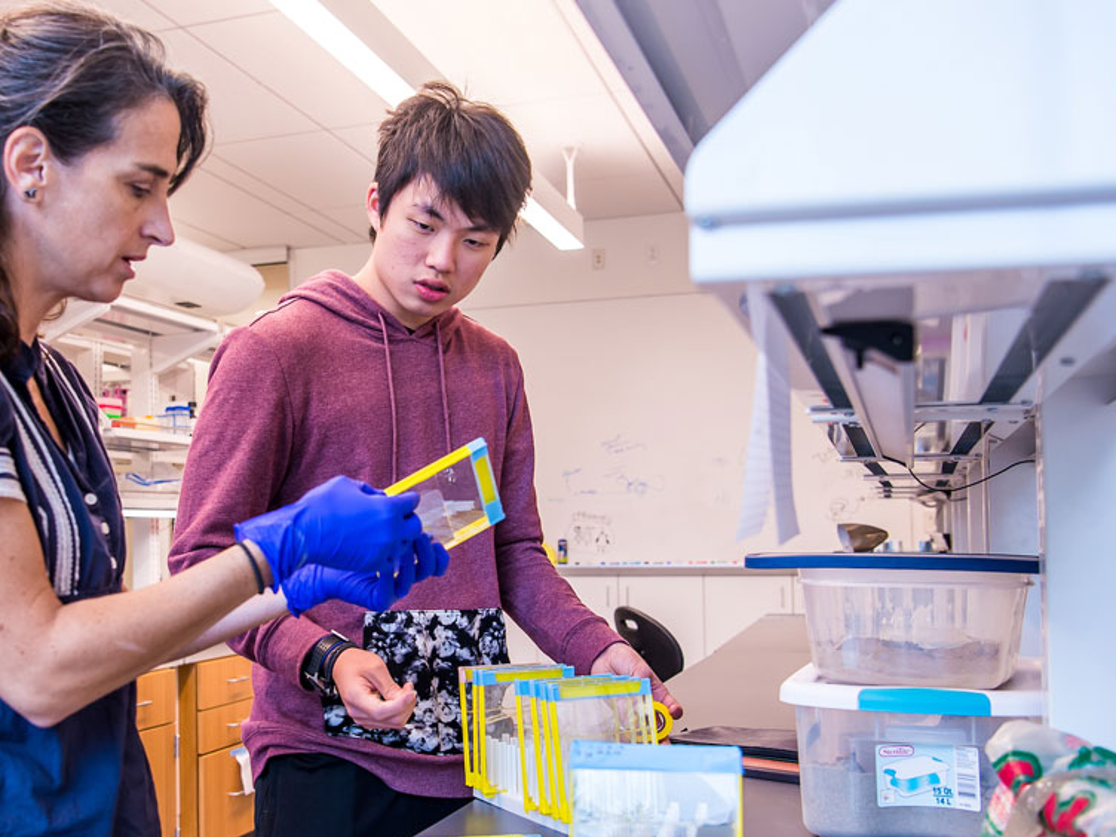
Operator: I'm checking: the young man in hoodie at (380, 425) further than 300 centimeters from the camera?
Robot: no
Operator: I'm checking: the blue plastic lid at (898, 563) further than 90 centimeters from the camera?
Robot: yes
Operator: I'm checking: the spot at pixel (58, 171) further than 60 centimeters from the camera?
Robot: yes
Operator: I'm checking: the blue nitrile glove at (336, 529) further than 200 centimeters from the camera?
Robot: no
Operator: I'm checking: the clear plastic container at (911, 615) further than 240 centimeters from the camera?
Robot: no
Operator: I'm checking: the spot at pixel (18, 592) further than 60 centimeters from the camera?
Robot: yes
